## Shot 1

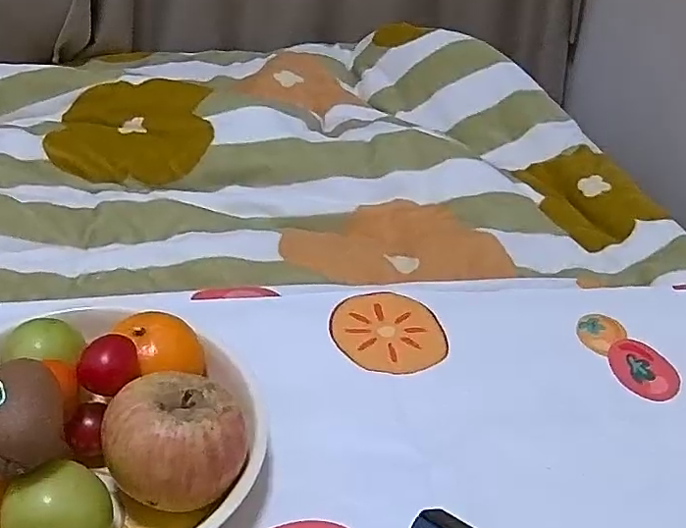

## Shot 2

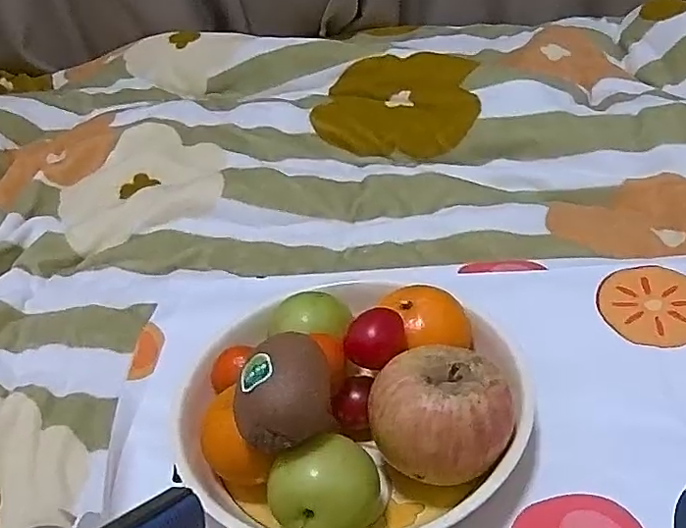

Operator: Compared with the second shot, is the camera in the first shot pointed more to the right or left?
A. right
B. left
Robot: A
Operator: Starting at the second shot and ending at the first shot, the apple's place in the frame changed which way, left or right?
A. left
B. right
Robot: A
